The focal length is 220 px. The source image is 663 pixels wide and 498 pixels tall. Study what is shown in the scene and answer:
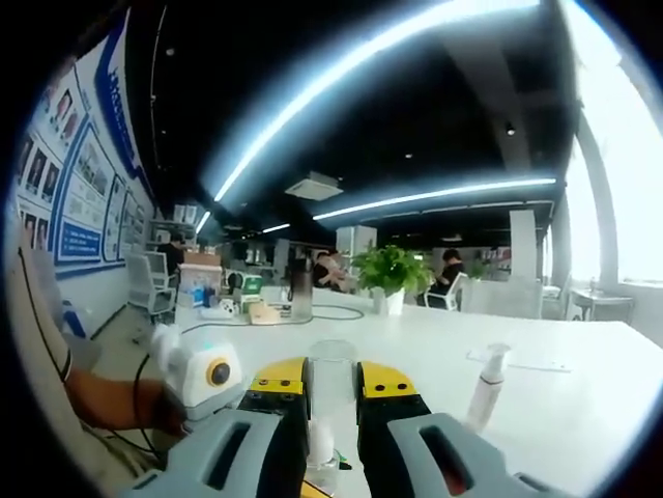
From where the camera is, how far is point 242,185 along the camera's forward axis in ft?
13.46

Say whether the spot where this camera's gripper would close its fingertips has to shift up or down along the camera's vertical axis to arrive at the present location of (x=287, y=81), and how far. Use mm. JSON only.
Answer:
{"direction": "up", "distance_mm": 1910}

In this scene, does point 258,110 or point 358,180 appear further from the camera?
point 358,180

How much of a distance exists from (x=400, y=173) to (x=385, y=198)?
0.97 meters

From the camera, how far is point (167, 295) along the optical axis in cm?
190.7

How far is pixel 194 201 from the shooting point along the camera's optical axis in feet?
14.42

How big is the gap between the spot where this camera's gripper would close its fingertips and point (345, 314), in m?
0.84

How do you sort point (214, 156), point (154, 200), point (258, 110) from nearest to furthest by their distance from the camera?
point (258, 110) → point (214, 156) → point (154, 200)

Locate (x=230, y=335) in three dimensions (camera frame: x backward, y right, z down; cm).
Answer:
(-52.7, -30.4, 21.7)

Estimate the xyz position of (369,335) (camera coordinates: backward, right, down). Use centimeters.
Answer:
(-67.1, 9.1, 25.1)

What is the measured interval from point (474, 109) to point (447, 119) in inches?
15.58

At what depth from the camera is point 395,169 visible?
10.879ft

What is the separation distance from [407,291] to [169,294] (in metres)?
2.49

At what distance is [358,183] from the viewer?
153.72 inches

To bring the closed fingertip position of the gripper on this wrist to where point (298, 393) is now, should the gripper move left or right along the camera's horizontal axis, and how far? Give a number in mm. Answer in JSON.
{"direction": "left", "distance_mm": 27}

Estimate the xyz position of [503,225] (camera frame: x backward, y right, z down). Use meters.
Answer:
(-4.491, 4.185, -0.803)

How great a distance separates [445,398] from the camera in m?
0.28

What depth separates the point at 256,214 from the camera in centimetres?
548.1

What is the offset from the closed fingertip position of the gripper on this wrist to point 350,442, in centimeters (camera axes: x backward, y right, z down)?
(-6.6, 0.1, 16.5)

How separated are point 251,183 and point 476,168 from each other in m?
4.13

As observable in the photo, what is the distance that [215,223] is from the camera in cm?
526.7

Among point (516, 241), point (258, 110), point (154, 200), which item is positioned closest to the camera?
point (258, 110)

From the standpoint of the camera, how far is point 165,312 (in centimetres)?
180.9

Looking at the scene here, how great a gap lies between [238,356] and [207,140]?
3564 mm

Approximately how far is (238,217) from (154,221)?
2.41 meters

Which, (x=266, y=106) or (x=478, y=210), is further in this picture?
(x=478, y=210)

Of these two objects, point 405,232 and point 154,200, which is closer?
point 154,200
